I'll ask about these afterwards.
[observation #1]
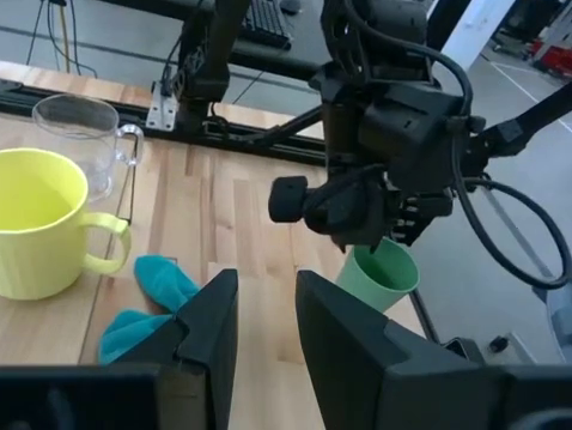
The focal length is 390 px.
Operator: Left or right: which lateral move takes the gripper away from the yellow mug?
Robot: Right.
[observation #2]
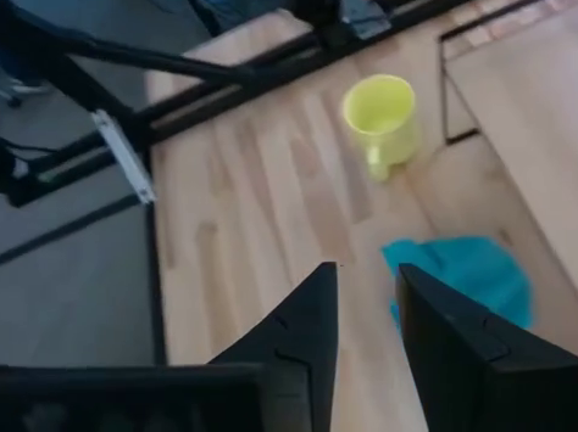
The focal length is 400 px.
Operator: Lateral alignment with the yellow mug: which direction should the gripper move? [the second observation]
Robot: Right.
